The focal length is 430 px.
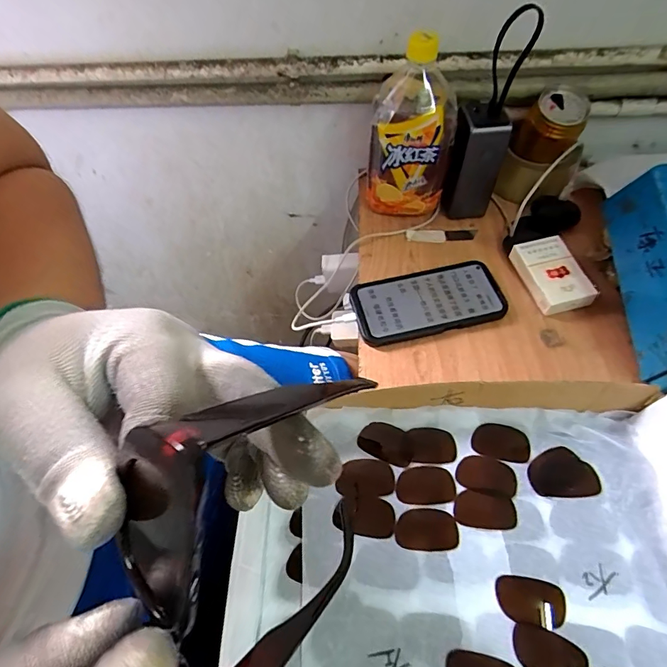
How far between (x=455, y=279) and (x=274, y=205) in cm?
36.0

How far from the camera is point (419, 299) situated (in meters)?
0.493

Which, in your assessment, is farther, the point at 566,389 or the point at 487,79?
the point at 487,79

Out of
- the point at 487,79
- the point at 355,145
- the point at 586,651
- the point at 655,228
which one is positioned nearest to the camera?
the point at 586,651

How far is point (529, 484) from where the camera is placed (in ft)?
1.234

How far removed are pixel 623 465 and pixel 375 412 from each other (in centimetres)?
21.6

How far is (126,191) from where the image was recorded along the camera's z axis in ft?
2.250

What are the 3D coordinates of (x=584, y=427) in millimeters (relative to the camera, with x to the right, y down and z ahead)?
(224, 84, 389)

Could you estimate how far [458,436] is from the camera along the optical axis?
15.65 inches

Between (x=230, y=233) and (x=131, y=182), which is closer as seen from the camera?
(x=131, y=182)

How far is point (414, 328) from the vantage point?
0.476 m

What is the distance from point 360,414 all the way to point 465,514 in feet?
0.391

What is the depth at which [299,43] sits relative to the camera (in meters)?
0.514

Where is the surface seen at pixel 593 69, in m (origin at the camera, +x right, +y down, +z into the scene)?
(0.314, -0.318, 0.524)

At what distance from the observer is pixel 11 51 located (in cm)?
51.0

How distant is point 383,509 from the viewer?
36.6cm

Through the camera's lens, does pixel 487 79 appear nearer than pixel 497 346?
No

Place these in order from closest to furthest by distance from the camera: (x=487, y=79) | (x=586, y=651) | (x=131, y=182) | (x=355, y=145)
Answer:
(x=586, y=651), (x=487, y=79), (x=355, y=145), (x=131, y=182)

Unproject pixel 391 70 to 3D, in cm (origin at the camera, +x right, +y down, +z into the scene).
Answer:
(6.8, -30.7, 50.4)

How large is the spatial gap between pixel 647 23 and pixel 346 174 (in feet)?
1.293

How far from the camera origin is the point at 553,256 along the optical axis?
501 mm

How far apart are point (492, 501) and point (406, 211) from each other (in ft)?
1.193

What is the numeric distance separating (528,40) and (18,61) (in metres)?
0.594
